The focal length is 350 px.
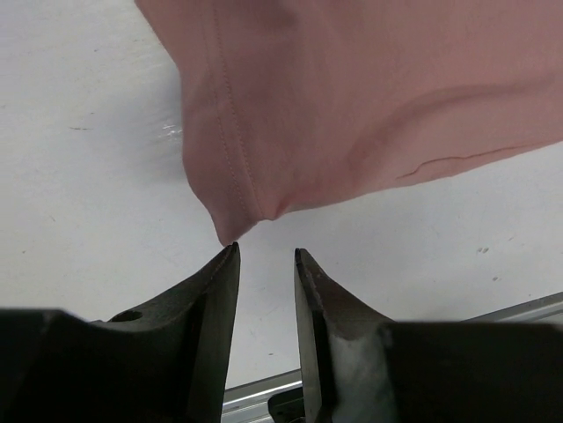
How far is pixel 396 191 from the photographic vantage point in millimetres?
211

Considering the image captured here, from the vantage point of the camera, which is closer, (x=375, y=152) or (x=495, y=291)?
(x=375, y=152)

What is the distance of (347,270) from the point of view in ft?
0.799

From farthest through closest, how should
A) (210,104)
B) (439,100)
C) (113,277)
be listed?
1. (113,277)
2. (439,100)
3. (210,104)

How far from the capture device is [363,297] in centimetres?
26.3

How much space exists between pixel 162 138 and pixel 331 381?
146 mm

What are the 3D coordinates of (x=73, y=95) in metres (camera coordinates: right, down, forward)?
(-0.092, -0.052, 0.151)

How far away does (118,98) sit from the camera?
0.509 feet

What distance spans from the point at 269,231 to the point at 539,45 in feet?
0.567

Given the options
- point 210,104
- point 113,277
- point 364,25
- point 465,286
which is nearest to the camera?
point 210,104

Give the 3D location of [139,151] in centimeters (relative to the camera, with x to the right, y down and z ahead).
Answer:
(-7.0, -3.1, 17.0)

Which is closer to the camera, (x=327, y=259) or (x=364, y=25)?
(x=364, y=25)

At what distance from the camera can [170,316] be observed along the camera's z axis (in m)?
0.074

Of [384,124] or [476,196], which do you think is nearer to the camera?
[384,124]

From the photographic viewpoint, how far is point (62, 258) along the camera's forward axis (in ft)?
0.651

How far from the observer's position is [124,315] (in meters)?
0.075

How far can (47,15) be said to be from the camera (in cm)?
13.4

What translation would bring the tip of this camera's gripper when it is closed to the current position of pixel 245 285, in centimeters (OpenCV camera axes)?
(-1.8, 3.2, 8.6)

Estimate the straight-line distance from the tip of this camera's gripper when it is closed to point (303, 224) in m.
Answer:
0.068

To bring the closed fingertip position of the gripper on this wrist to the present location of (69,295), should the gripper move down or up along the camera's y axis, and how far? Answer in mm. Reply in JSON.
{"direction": "down", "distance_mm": 34}

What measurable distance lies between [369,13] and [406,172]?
8.3 centimetres

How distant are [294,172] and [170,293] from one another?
0.239 ft

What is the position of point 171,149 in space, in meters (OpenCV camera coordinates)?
(-0.054, -0.032, 0.173)

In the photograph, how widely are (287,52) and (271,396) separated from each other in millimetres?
294

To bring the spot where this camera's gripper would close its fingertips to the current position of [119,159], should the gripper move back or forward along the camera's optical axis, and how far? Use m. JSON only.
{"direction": "forward", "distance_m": 0.022}

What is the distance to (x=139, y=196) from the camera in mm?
184

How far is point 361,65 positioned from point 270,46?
0.052 metres
